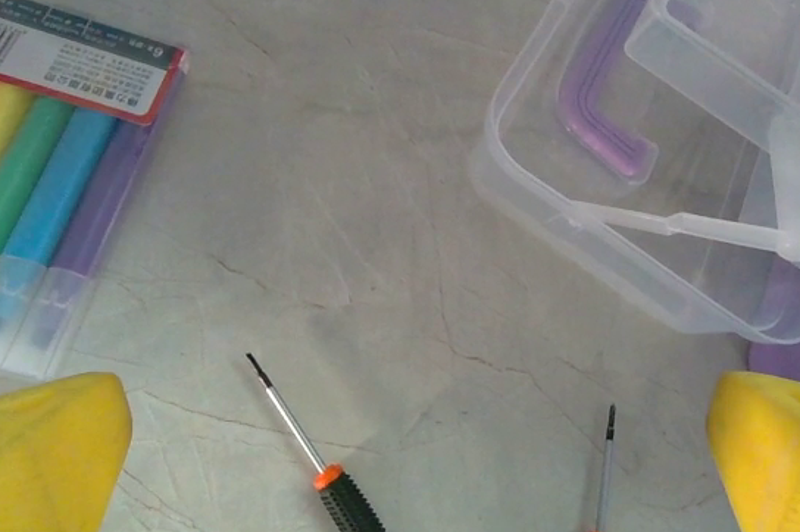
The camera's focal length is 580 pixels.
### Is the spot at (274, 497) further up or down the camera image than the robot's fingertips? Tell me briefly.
The spot at (274, 497) is further down in the camera image.

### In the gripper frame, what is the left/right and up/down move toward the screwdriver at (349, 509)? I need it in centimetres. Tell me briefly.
Move the gripper 2.3cm left and 11.5cm down.

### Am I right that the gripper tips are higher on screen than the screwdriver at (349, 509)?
Yes.

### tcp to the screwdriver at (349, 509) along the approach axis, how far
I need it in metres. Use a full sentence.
The remaining forward travel before the fingers are even with the screwdriver at (349, 509) is 0.062m.

